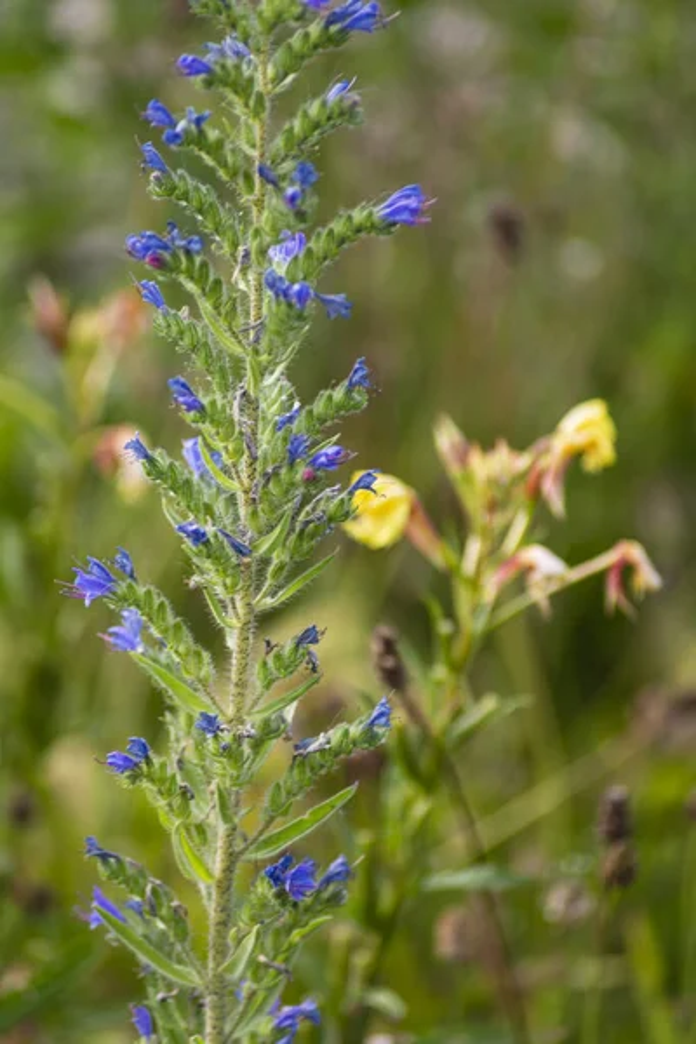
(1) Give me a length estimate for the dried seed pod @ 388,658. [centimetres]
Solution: 2.1 cm
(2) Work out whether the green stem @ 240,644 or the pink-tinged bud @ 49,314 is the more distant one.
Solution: the pink-tinged bud
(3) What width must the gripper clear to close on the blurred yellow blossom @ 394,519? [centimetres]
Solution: 2.4 cm
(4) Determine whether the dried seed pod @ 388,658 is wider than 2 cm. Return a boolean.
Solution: false
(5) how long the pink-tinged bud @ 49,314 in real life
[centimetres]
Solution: 3.3 cm
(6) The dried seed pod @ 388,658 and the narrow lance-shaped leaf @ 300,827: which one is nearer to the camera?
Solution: the narrow lance-shaped leaf
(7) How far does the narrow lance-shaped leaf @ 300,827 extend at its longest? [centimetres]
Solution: 3.5 cm
